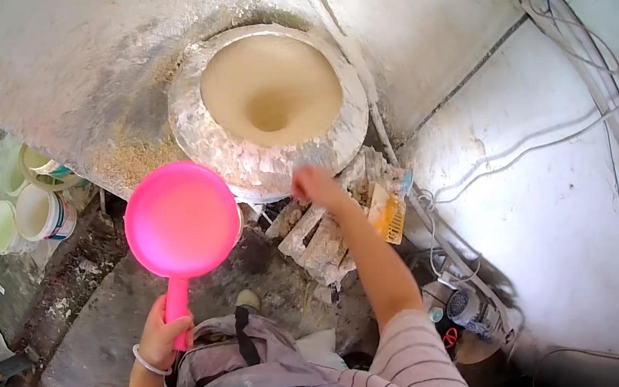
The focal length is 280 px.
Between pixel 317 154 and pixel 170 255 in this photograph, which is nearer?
pixel 170 255

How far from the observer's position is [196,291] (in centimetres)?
120.4

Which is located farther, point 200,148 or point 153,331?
point 200,148

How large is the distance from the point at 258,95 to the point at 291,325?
109.3cm

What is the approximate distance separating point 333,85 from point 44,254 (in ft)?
5.169

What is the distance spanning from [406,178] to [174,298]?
2.194ft

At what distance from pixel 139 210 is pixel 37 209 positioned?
959mm

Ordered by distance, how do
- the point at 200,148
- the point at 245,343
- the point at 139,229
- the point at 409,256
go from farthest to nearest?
1. the point at 409,256
2. the point at 200,148
3. the point at 245,343
4. the point at 139,229

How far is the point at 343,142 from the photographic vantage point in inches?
25.87

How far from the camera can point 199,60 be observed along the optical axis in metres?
0.611

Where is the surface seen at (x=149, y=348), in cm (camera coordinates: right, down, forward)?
(-21.5, 21.2, 29.2)

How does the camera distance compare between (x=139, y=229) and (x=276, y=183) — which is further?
(x=276, y=183)

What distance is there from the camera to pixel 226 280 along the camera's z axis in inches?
49.04

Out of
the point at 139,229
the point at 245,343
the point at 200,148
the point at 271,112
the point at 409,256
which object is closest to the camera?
the point at 139,229

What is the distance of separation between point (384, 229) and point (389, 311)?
356 mm

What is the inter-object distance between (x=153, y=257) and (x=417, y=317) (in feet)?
1.288

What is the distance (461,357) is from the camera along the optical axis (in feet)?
3.336

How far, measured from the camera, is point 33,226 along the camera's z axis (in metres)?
0.753

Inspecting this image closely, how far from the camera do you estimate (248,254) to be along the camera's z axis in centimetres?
129.6

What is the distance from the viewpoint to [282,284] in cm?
131.4

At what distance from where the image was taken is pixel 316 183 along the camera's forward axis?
47.8 centimetres

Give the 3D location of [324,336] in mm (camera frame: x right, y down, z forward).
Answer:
(90, 704, 1257)

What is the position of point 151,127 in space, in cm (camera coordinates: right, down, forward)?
(-48.9, -21.8, 76.1)
